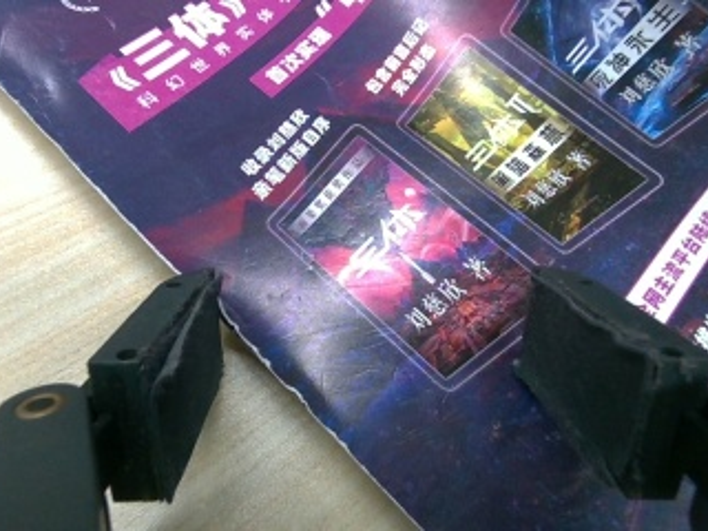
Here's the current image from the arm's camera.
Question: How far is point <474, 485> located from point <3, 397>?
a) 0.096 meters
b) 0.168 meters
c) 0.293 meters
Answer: a) 0.096 meters

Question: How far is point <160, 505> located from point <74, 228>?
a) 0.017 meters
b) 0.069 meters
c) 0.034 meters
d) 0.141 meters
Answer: b) 0.069 meters

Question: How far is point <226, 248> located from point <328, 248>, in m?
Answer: 0.021 meters

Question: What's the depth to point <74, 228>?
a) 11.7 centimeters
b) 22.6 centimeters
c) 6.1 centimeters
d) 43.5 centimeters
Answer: a) 11.7 centimeters

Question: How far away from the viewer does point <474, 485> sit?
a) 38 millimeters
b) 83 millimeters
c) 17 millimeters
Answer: b) 83 millimeters

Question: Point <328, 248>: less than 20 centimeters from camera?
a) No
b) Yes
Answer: b) Yes

